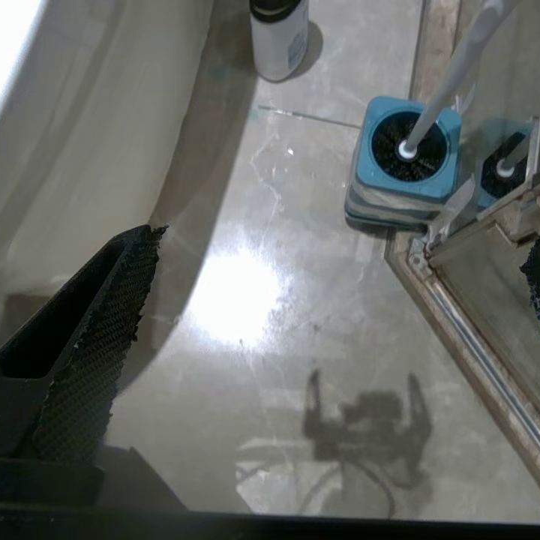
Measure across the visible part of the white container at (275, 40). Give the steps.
Actual size ≈ 7.2 cm
Edge pixels: (253, 40), (307, 40)
Size in pixels = 307 - 253 = 54 px
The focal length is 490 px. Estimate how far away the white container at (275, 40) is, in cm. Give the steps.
Depth = focal length · actual size / size in pixels = 490 · 7.2 / 54 = 65.3 cm
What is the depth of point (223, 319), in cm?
63.0
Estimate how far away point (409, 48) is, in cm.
71.8
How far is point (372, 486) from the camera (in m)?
0.584
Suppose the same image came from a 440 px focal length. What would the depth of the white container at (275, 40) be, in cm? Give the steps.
Depth = focal length · actual size / size in pixels = 440 · 7.2 / 54 = 58.7 cm
